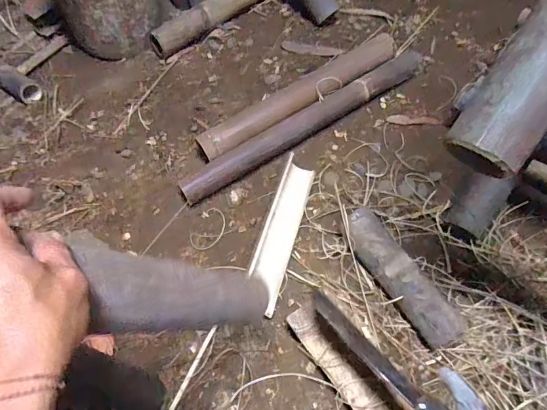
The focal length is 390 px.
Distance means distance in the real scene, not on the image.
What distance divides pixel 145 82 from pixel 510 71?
97.7 cm

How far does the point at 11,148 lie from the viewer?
98.7 cm

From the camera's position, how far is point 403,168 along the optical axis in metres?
0.861

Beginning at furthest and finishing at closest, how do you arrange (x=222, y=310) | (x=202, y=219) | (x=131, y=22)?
(x=131, y=22)
(x=202, y=219)
(x=222, y=310)

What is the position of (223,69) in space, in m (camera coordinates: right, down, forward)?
(-0.144, -0.389, 1.102)

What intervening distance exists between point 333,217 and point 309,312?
9.28 inches

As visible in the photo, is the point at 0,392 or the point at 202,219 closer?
the point at 0,392

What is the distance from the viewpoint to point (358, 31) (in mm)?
1126

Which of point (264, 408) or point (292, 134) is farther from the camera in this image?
point (292, 134)

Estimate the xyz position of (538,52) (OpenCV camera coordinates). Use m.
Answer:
(0.225, -0.129, 0.327)

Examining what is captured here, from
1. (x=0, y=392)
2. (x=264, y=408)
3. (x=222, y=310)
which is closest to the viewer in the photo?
(x=0, y=392)

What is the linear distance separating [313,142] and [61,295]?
0.773 metres

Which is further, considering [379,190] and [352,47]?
[352,47]

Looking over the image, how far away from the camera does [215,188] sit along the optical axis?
87.2 cm

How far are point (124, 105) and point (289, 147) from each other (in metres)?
0.483

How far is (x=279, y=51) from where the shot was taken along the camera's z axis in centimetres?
110.6

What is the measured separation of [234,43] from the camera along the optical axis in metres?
1.135

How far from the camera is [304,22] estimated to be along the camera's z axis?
1166 millimetres

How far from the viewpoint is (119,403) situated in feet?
2.022

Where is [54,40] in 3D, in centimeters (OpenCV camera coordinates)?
(-67.1, -50.3, 117.8)

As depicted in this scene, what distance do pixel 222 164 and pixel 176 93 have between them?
321mm

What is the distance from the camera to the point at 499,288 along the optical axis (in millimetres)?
701

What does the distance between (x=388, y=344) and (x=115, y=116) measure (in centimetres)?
87.4
